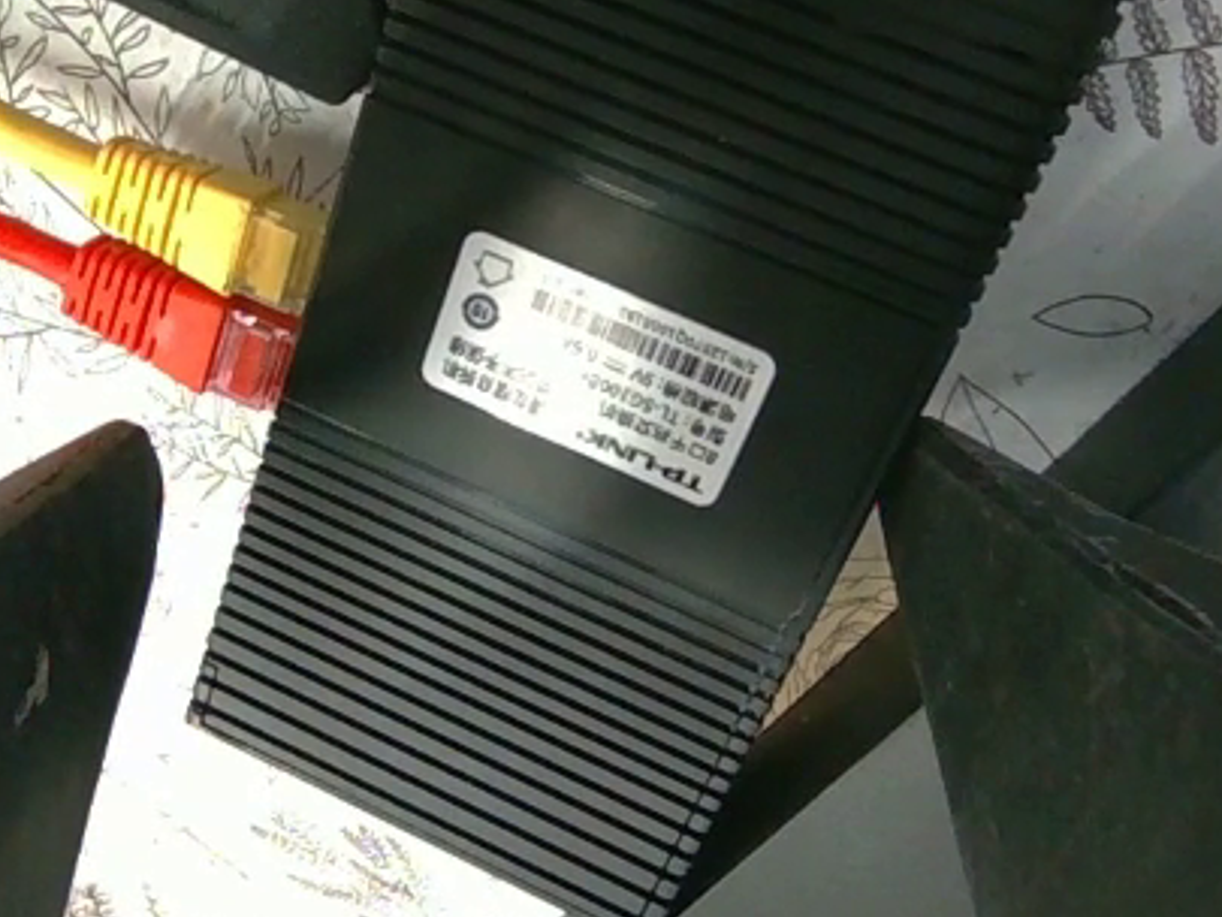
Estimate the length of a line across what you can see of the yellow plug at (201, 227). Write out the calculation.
Real size ≈ 1.4 cm
Edges: (186, 274), (221, 171)
Size in the image = sqrt((221 - 186)^2 + (274 - 171)^2) = 109 px
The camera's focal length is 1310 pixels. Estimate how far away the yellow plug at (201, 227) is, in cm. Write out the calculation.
Depth = focal length * real size / size in the image = 1310 * 1.4 / 109 = 16.8 cm
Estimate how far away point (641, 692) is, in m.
0.15
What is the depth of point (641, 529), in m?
0.15
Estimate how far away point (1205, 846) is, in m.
0.08
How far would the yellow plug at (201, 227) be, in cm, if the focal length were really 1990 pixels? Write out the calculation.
Depth = focal length * real size / size in the image = 1990 * 1.4 / 109 = 25.6 cm
